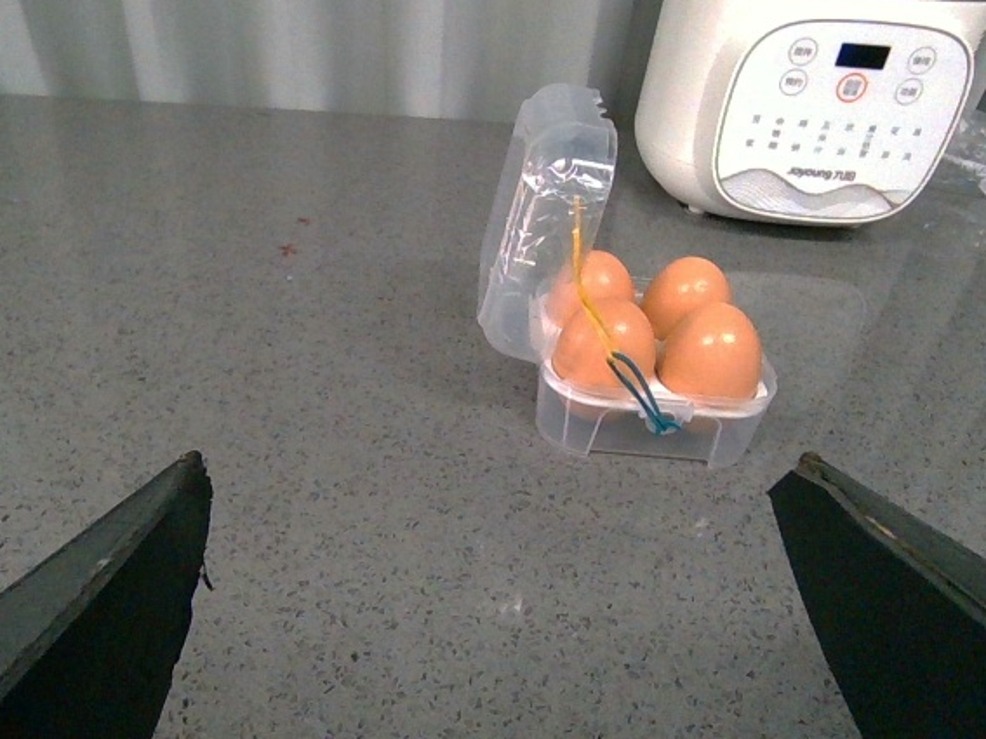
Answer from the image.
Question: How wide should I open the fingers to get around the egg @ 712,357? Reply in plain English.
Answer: Roughly 3.8 cm.

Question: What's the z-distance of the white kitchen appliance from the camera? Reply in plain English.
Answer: The white kitchen appliance sits about 44.4 cm away.

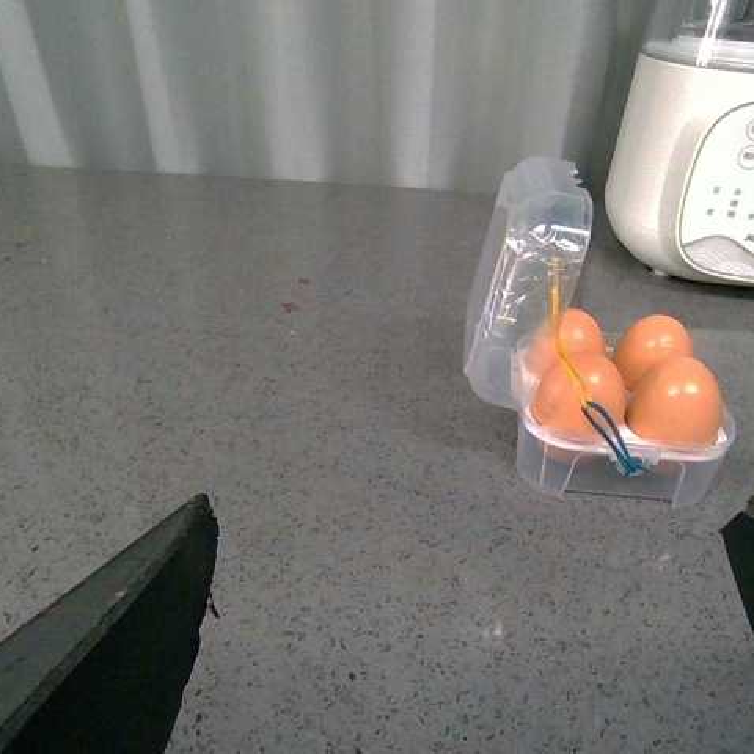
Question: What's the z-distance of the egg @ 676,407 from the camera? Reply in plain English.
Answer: The egg @ 676,407 sits about 27.5 cm away.

